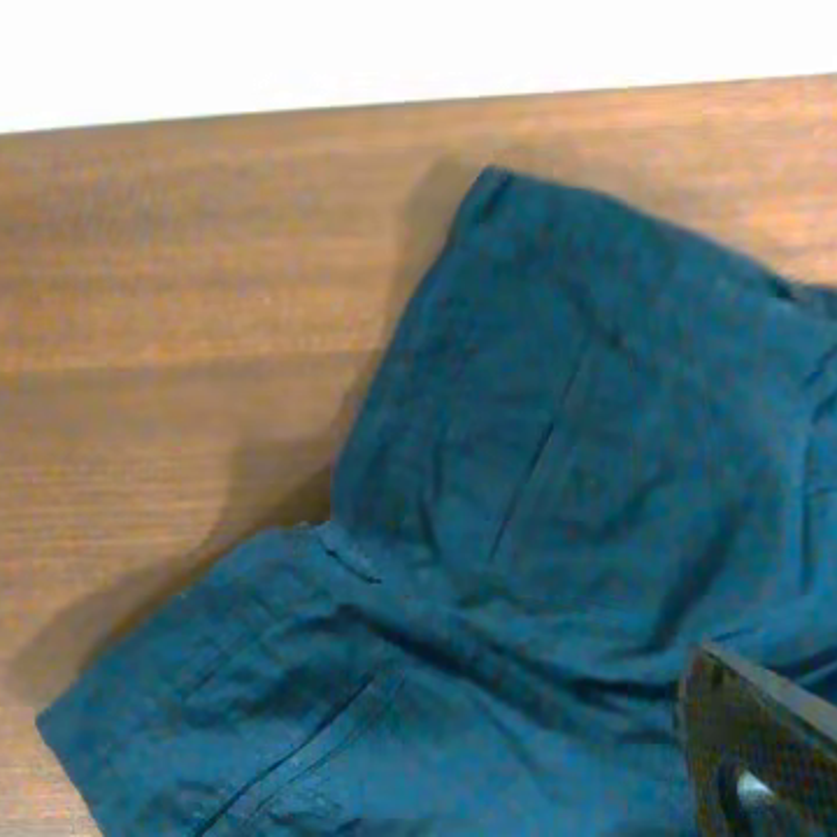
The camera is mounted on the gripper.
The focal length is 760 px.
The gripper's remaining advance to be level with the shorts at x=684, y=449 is 282 millimetres.
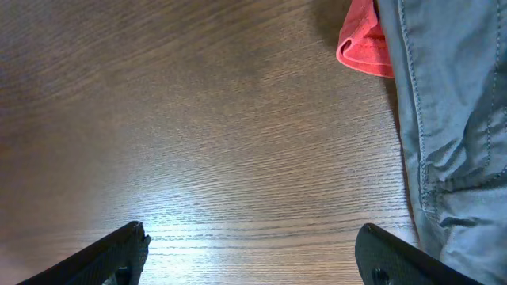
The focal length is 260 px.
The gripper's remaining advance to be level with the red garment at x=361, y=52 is 80 millimetres.
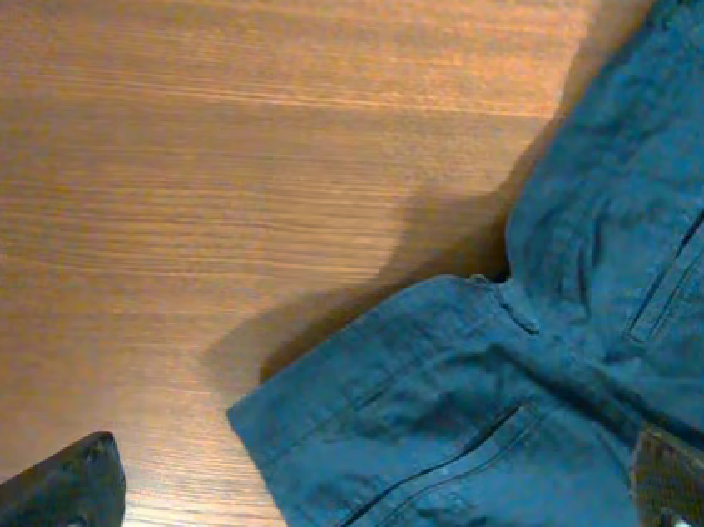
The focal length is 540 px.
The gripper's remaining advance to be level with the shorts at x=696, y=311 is 202 millimetres.
